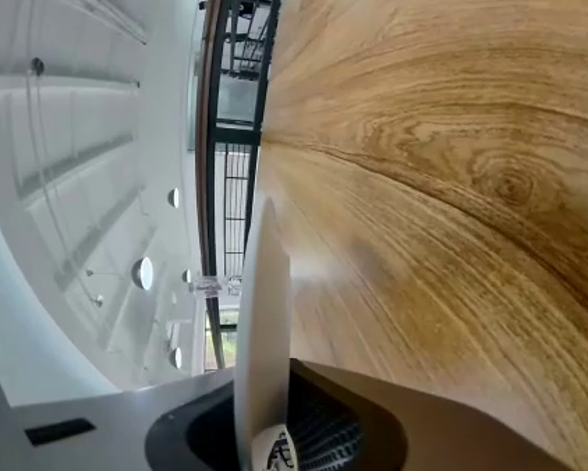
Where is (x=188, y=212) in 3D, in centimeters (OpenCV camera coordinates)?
(-315.9, -74.4, 595.5)

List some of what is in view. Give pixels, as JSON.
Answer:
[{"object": "plate", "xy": [261, 314]}, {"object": "tabletop", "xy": [478, 190]}]

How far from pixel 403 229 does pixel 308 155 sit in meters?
0.197

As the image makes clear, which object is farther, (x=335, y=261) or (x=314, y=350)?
(x=314, y=350)

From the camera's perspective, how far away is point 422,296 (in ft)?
0.363

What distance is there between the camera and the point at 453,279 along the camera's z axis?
0.093 m

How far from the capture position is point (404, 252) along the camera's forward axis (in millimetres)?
127

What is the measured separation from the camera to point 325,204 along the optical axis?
0.782 feet

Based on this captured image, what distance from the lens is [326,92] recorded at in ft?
0.774

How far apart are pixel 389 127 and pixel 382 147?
0.015m

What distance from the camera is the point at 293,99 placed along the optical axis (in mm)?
357

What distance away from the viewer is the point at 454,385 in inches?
3.09

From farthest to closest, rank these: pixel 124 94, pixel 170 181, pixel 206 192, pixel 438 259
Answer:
pixel 170 181, pixel 124 94, pixel 206 192, pixel 438 259

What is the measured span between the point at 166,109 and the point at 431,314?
20.351 feet

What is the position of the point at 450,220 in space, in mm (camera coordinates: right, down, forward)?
(82, -9, 98)

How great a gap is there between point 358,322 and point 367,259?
0.055m

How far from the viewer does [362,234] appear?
17.1cm

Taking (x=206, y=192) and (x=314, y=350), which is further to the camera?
(x=206, y=192)
